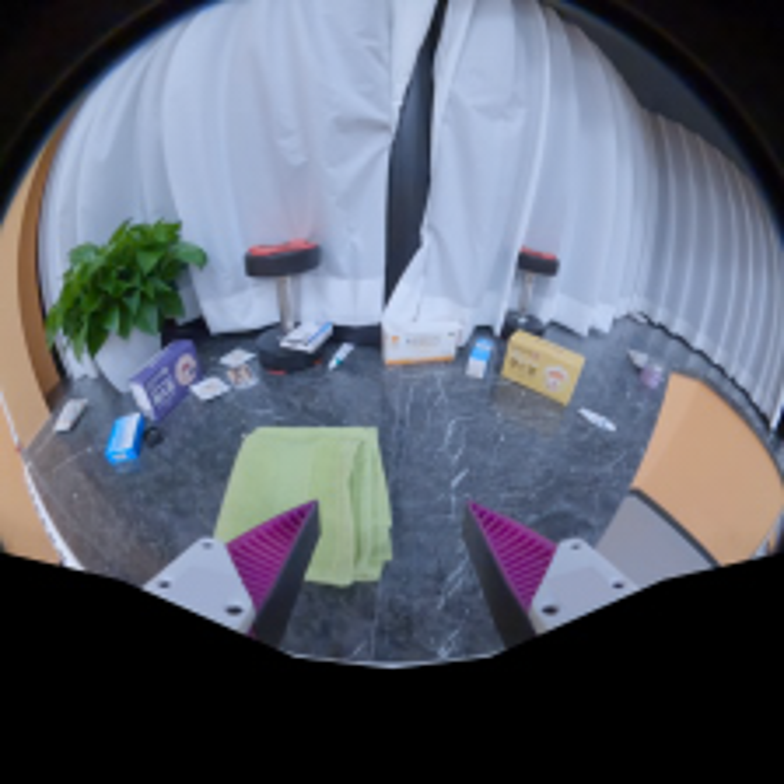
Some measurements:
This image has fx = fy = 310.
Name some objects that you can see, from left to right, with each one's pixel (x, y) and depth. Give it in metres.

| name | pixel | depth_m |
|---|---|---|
| purple box | [173, 372] | 0.511 |
| white packet | [208, 390] | 0.567 |
| white packet | [236, 358] | 0.680 |
| white packet | [239, 376] | 0.620 |
| green towel | [274, 470] | 0.351 |
| red and black stool | [288, 260] | 0.519 |
| white cardboard box | [428, 341] | 0.681 |
| yellow box | [530, 358] | 0.606 |
| red and black stool | [533, 264] | 0.696 |

